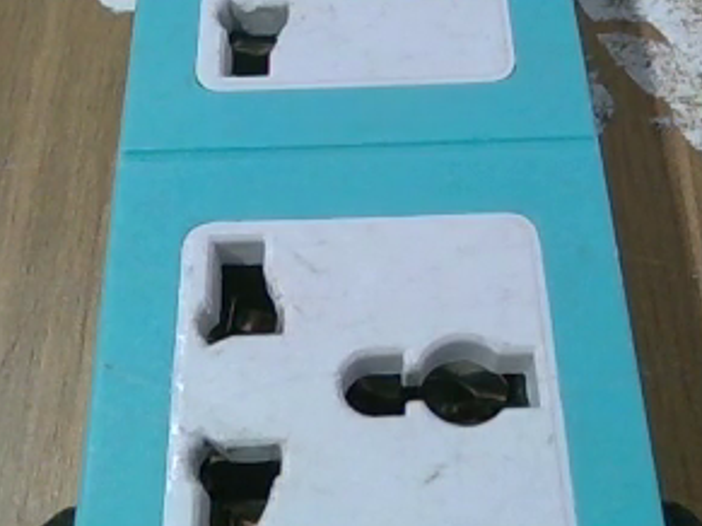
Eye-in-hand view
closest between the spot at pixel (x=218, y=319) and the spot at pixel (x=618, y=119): spot at pixel (x=218, y=319)
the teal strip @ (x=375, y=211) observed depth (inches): 3.6
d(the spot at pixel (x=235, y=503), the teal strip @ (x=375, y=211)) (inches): 1.2
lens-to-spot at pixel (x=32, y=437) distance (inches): 4.6
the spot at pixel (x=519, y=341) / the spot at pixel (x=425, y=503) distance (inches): 0.7
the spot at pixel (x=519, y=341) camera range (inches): 3.3
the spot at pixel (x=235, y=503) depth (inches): 3.3
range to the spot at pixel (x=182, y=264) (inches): 3.5
